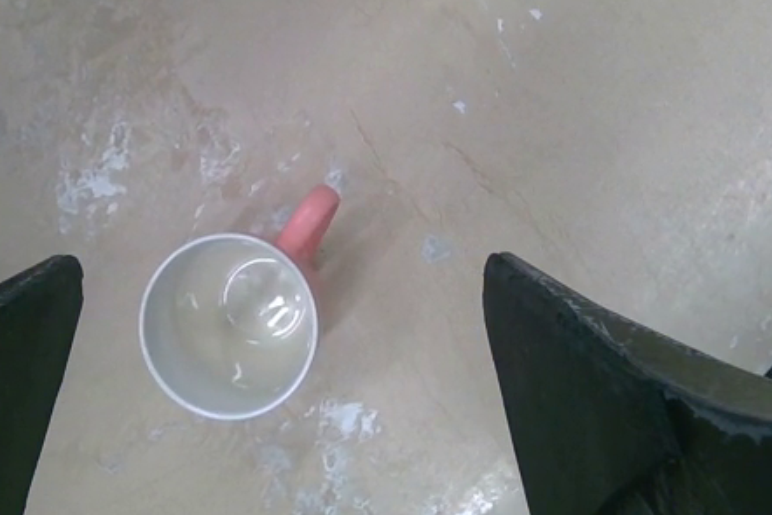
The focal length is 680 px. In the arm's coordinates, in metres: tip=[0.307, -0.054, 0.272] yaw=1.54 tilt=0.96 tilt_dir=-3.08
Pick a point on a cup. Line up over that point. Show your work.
Cup: pixel (229, 327)
Spot straight below the gripper: (358, 252)
Offset right in the picture ≈ -0.077 m
Offset up in the picture ≈ -0.043 m
Picture right, in the arm's axes = (cos(yaw), sin(yaw)) = (cos(1.54), sin(1.54)) = (0.031, 1.000)
Picture up, in the arm's axes = (-sin(yaw), cos(yaw)) = (-1.000, 0.031)
Move = offset right × picture right + offset up × picture up = -0.077 × (0.031, 1.000) + (-0.043) × (-1.000, 0.031) = (0.041, -0.078) m
Target = tip + move = (0.307, -0.054) + (0.041, -0.078) = (0.348, -0.132) m
Length of the move = √(0.041² + (-0.078)²) = 0.088 m
Already lined up (within 0.02 m)? 0.088 ≥ 0.02, so no
